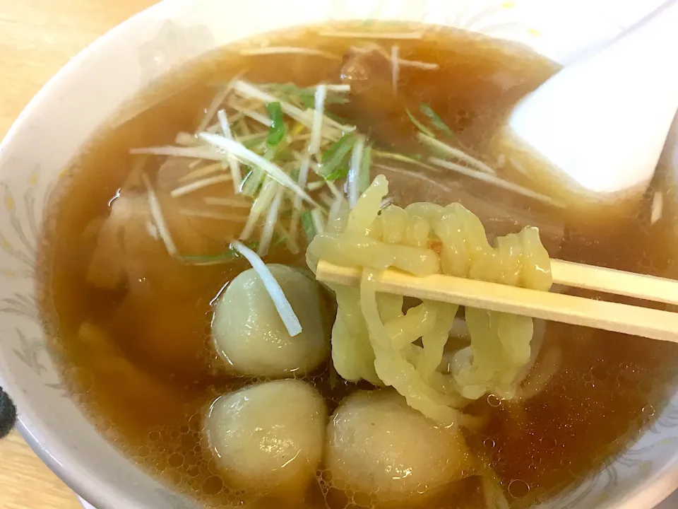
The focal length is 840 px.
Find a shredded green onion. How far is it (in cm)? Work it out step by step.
Position in the image: (215, 257)
Opposite edges: (183, 262), (258, 246)
Size in the image = √((258 − 183)² + (262 − 246)²) = 77 px
True size ≈ 2.3 cm
Distance from the camera = focal length × true size / size in the image = 840 × 2.3 / 77 = 25.1 cm
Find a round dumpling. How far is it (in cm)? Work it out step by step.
Position in the image: (392, 449)
Opposite edges: (328, 430), (461, 471)
Size in the image = √((461 − 328)² + (471 − 430)²) = 139 px
True size ≈ 3.5 cm
Distance from the camera = focal length × true size / size in the image = 840 × 3.5 / 139 = 21.2 cm
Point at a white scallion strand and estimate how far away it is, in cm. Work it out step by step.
Position in the image: (272, 289)
Opposite edges: (239, 242), (299, 333)
Size in the image = √((299 − 239)² + (333 − 242)²) = 109 px
True size ≈ 2.9 cm
Distance from the camera = focal length × true size / size in the image = 840 × 2.9 / 109 = 22.3 cm
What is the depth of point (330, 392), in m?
0.224
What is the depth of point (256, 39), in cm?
30.8
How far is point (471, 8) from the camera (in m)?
0.313
